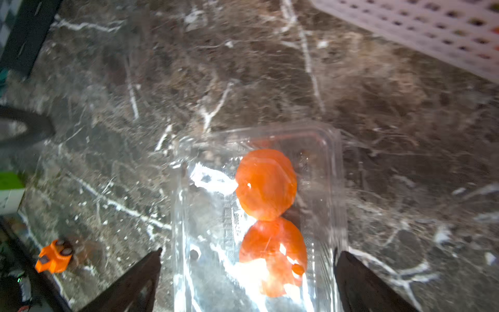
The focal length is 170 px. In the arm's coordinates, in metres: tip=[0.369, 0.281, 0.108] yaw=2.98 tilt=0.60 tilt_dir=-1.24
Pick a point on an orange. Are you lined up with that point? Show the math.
Orange: at (266, 176)
Spot straight below the gripper: (269, 226)
Offset right in the picture ~ -0.001 m
Offset up in the picture ~ 0.041 m
Picture right, in the arm's axes = (cos(yaw), sin(yaw)) = (cos(2.98), sin(2.98)) = (-0.987, 0.161)
Picture up, in the arm's axes = (-sin(yaw), cos(yaw)) = (-0.161, -0.987)
Move = offset right * picture right + offset up * picture up = -0.001 * (-0.987, 0.161) + 0.041 * (-0.161, -0.987) = (-0.006, -0.041) m
Target = tip + move = (0.369, 0.281) + (-0.006, -0.041) = (0.363, 0.240) m
Length of the move = sqrt((-0.006)**2 + (-0.041)**2) = 0.041 m
Lined up (within 0.02 m)? 0.041 >= 0.02, so no
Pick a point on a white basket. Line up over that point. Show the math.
White basket: at (430, 28)
Spot straight below the gripper: (269, 226)
Offset right in the picture ~ 0.124 m
Offset up in the picture ~ 0.151 m
Picture right, in the arm's axes = (cos(yaw), sin(yaw)) = (cos(2.98), sin(2.98)) = (-0.987, 0.161)
Picture up, in the arm's axes = (-sin(yaw), cos(yaw)) = (-0.161, -0.987)
Move = offset right * picture right + offset up * picture up = 0.124 * (-0.987, 0.161) + 0.151 * (-0.161, -0.987) = (-0.147, -0.129) m
Target = tip + move = (0.369, 0.281) + (-0.147, -0.129) = (0.222, 0.152) m
Length of the move = sqrt((-0.147)**2 + (-0.129)**2) = 0.196 m
Lined up to begin with (within 0.02 m)? 0.196 >= 0.02, so no
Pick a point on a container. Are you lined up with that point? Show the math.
Container: at (212, 222)
Spot straight below the gripper: (269, 226)
Offset right in the picture ~ -0.076 m
Offset up in the picture ~ -0.012 m, after correcting for the viewing angle (in raw pixels, the point is above the landing spot)
Picture right, in the arm's axes = (cos(yaw), sin(yaw)) = (cos(2.98), sin(2.98)) = (-0.987, 0.161)
Picture up, in the arm's axes = (-sin(yaw), cos(yaw)) = (-0.161, -0.987)
Move = offset right * picture right + offset up * picture up = -0.076 * (-0.987, 0.161) + (-0.012) * (-0.161, -0.987) = (0.077, 0.000) m
Target = tip + move = (0.369, 0.281) + (0.077, 0.000) = (0.446, 0.281) m
Length of the move = sqrt(0.077**2 + 0.000**2) = 0.077 m
Lined up (within 0.02 m)? 0.077 >= 0.02, so no
